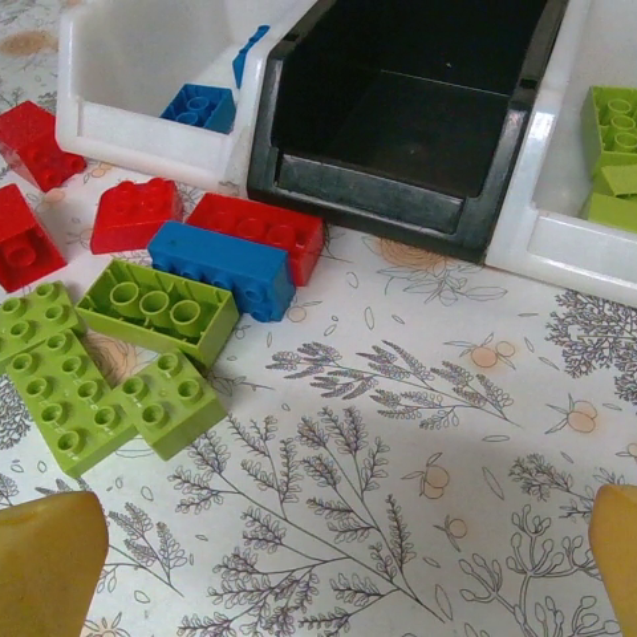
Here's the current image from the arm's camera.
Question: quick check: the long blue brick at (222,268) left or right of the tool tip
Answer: left

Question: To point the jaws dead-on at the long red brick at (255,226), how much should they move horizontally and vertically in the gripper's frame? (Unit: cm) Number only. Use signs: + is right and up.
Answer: [-4.2, 0.5]

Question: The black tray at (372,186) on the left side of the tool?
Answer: No.

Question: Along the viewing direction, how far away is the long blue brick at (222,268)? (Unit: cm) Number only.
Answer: 22.8

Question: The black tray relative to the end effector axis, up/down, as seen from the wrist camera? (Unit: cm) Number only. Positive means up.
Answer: 2.5

